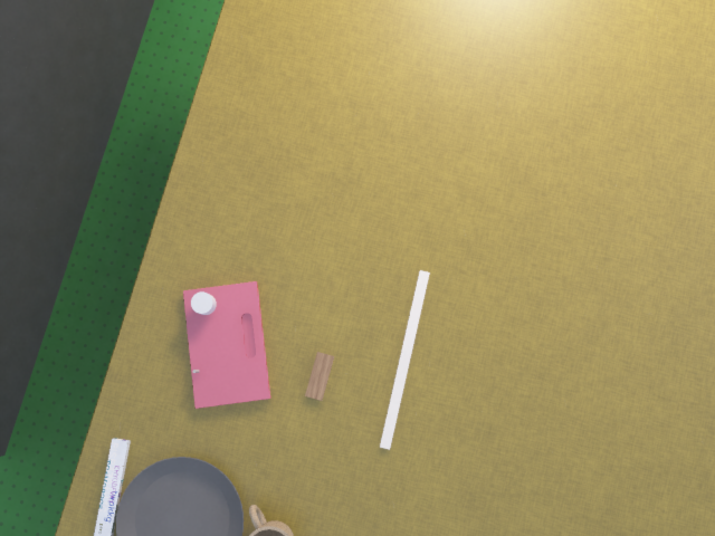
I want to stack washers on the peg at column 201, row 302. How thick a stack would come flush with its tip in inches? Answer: about 1.2 inches
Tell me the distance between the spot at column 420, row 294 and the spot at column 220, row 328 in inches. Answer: about 12.2 inches
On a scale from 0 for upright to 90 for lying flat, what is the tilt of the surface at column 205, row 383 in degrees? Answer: about 90 degrees
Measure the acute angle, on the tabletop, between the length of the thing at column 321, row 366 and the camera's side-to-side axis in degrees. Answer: about 75 degrees
